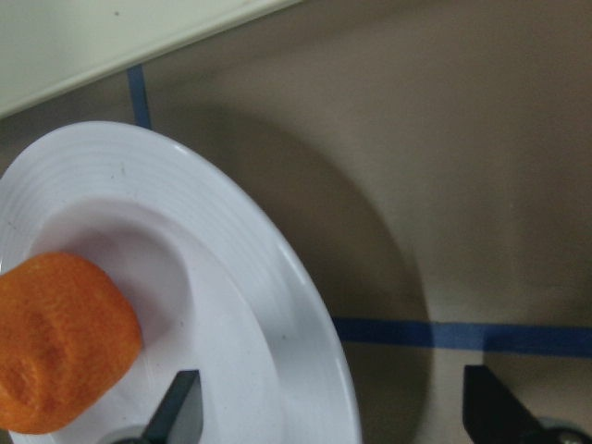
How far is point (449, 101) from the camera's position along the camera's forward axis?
0.447ft

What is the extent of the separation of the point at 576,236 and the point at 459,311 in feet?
0.14

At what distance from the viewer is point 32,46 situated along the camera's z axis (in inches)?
8.81

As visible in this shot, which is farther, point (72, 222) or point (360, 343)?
point (72, 222)

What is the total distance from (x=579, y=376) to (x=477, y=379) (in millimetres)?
31

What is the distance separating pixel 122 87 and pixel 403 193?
5.57 inches

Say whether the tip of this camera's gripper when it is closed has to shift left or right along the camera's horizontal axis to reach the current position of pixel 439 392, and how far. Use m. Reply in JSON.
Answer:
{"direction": "right", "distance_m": 0.039}

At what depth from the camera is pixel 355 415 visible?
13.9cm

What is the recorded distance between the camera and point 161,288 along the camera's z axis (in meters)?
0.20

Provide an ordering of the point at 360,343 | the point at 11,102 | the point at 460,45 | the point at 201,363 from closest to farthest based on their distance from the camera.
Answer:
the point at 460,45 → the point at 360,343 → the point at 201,363 → the point at 11,102

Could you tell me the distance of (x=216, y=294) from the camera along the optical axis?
185 mm

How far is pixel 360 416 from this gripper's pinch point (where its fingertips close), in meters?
0.02

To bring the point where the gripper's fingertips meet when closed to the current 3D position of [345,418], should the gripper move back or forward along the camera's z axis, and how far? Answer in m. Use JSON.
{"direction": "back", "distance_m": 0.019}

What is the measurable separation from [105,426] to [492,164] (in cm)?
23.0

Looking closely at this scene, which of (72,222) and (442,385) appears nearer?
(442,385)

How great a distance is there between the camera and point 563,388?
0.439 feet

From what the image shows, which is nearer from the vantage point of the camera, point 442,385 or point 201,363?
point 442,385

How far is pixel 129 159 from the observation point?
164 mm

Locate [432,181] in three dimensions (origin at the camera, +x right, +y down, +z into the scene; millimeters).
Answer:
(44, -12, 143)

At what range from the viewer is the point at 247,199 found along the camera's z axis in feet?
0.46

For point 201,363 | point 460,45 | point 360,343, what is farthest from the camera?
point 201,363

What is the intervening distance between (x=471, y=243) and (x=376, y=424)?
0.08 m

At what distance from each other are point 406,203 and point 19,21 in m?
0.23

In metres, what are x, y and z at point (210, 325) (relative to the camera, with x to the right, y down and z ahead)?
(-0.041, 0.048, 0.192)

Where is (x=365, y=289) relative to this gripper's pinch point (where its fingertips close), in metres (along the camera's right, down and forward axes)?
(0.013, -0.034, 0.000)

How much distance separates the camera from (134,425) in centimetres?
22.5

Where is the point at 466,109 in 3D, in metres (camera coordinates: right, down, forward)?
(0.052, -0.034, 0.134)
